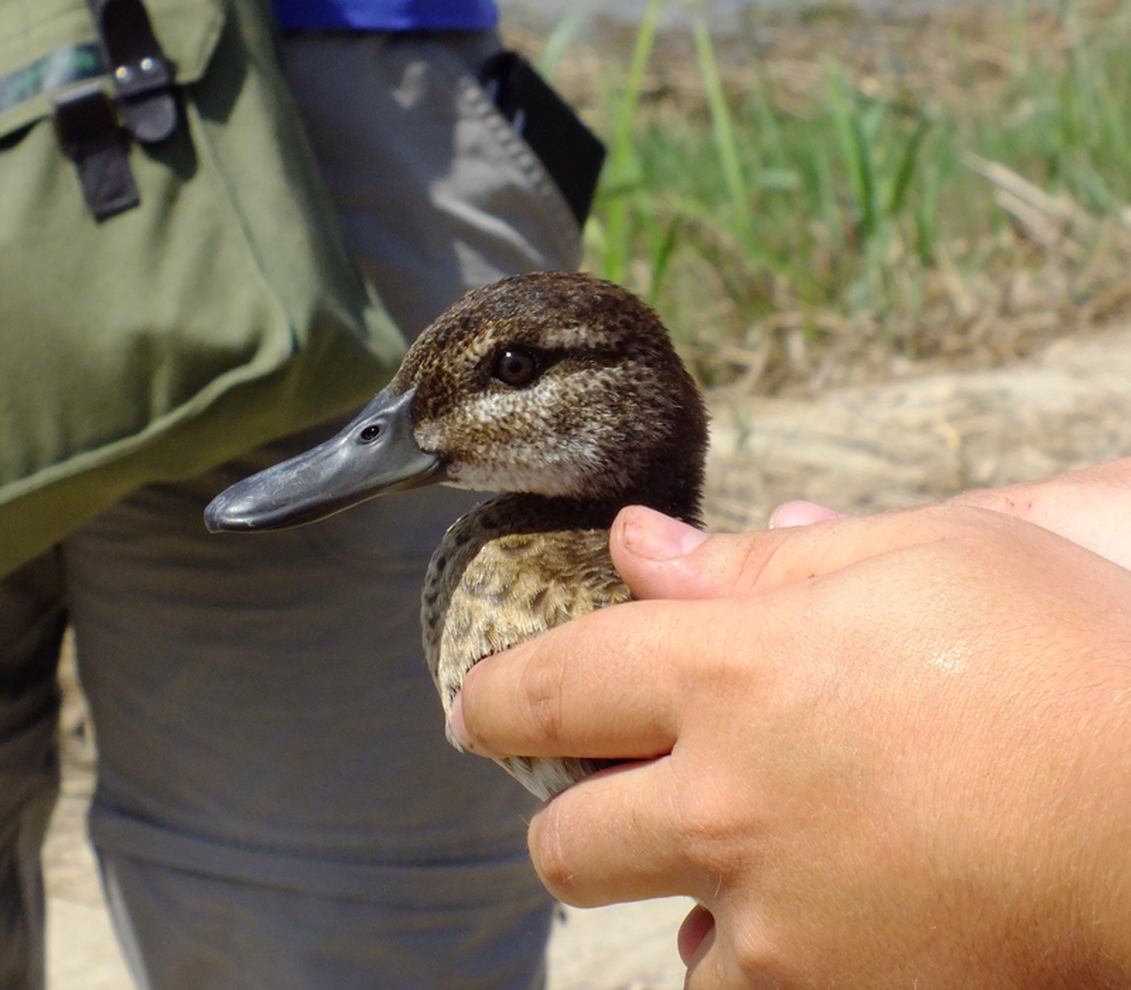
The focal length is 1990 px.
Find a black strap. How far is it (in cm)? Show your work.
Location: (96, 149)
Opposite edges: (77, 88), (118, 212)
Span in pixels = √((118 - 77)² + (212 - 88)²) = 131 px
Actual span ≈ 5.0 cm
Depth = focal length · actual span / span in pixels = 1990 · 5.0 / 131 = 76.0 cm
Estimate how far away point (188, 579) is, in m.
0.893
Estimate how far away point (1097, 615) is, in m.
0.612
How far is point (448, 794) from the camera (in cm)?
92.4
